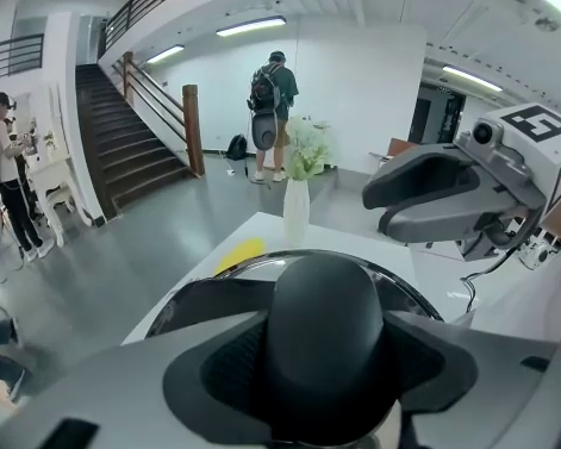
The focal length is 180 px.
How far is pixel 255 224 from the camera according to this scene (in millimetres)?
678

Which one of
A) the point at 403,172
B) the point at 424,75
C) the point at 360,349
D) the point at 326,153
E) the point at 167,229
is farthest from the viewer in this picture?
the point at 424,75

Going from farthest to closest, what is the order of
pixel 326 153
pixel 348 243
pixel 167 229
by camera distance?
1. pixel 167 229
2. pixel 348 243
3. pixel 326 153

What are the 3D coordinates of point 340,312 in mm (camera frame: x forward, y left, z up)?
(89, -31, -49)

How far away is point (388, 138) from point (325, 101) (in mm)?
1187

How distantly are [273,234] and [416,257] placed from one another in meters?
1.697

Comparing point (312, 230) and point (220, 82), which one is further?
point (220, 82)

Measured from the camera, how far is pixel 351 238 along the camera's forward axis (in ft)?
1.940

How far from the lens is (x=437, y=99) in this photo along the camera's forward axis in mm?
3289

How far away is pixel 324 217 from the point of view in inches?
84.79

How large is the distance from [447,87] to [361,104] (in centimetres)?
307.7

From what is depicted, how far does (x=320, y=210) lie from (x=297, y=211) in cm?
187.3

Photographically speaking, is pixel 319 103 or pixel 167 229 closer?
pixel 167 229

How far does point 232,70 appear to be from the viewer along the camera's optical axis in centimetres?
286.5

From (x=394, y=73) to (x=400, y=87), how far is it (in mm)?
239

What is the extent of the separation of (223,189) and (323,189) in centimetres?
128.1

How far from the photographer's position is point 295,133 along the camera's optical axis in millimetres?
340

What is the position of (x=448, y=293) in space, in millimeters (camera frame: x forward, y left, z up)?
(1122, -1475, -652)

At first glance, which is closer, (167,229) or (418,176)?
(418,176)

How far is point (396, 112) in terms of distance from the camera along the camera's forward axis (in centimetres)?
210.0

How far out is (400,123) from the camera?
7.017ft

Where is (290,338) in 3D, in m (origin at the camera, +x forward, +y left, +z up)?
(0.083, -0.003, -0.058)

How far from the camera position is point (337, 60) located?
2.094 metres
